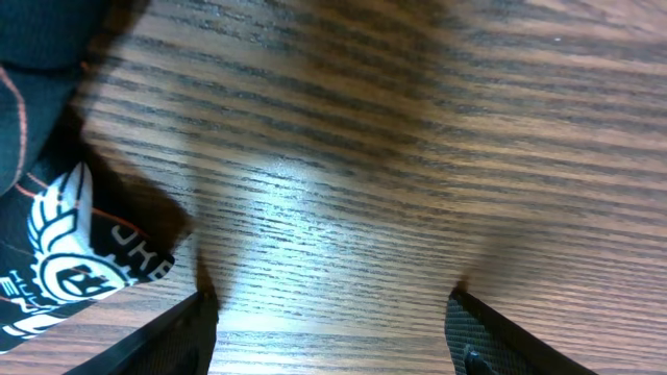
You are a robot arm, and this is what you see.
> Operator here: in the gripper camera, should I jog up or down to aim at the jersey @ [63, 240]?
up
> Is the target, the jersey @ [63, 240], left or right of where the fingers are?
left
> Tell me how far into the scene the jersey @ [63, 240] sits, measured from the camera. In millimeters, please.
approx. 65 mm
